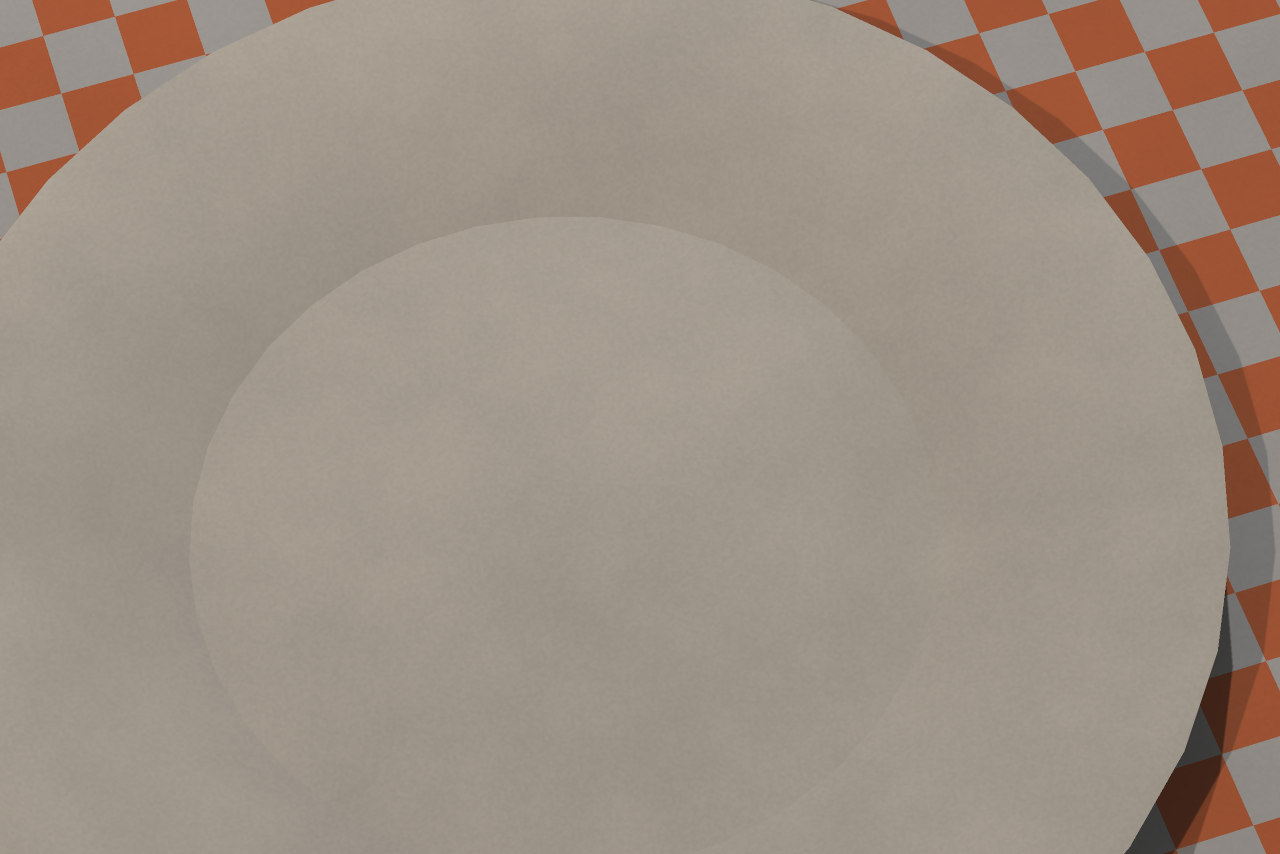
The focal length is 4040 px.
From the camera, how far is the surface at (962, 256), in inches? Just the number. 26.5
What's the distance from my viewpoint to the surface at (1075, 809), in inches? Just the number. 24.4
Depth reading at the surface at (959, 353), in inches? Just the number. 26.3
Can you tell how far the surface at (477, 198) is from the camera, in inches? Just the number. 27.1
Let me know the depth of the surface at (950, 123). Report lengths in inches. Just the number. 26.9
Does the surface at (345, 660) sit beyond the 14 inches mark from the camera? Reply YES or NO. YES
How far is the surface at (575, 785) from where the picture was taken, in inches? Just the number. 25.0
